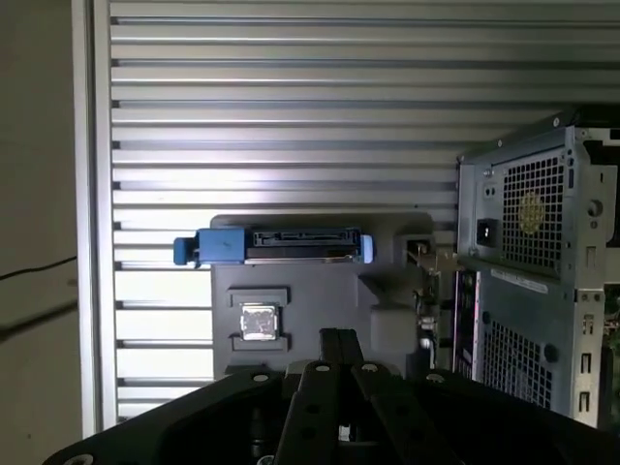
> please estimate depth for point x=530, y=31
36.9 cm
> need distance point x=290, y=323 to point x=545, y=66
35.5 cm
> If you stretched a string from point x=114, y=364 straight to point x=408, y=174, how long would it be?
34.9 cm
> what is distance of point x=290, y=323 to the camera
37.3 cm
> is point x=114, y=364 further away than 20 cm from cam
(Y/N)
Y
